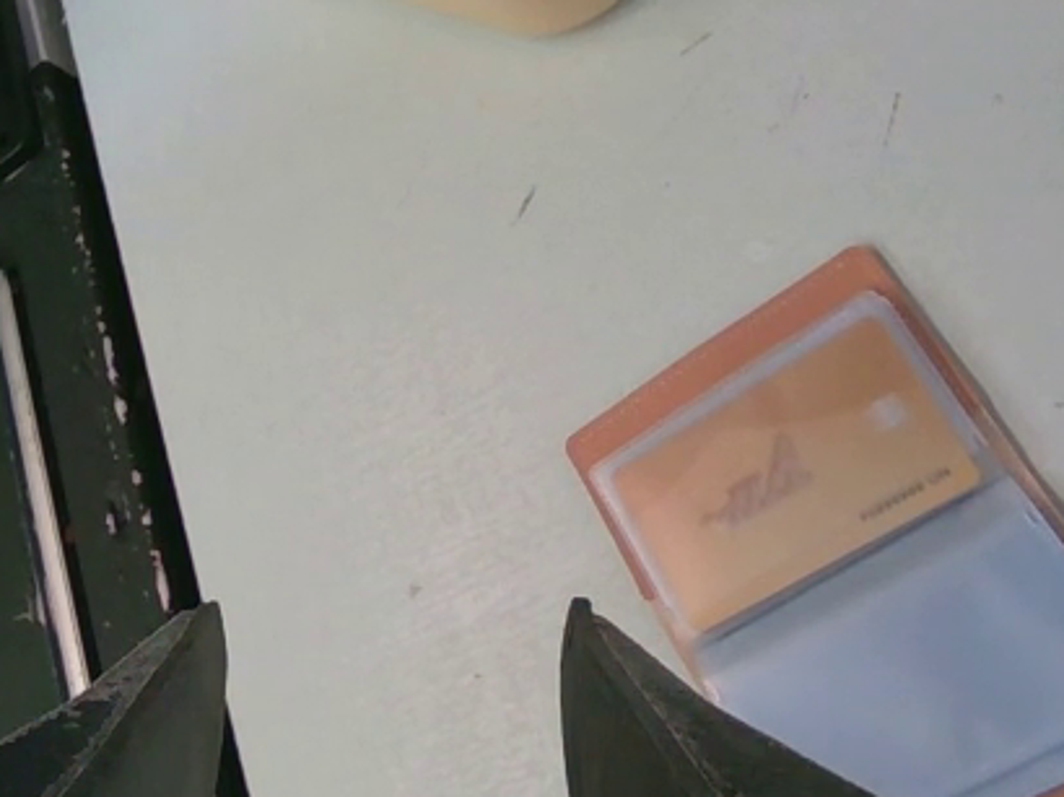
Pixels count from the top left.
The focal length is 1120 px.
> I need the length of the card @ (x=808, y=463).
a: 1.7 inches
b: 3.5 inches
b: 3.5 inches
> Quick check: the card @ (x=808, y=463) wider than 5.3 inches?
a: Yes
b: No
b: No
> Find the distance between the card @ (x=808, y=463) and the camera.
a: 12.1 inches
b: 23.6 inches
a: 12.1 inches
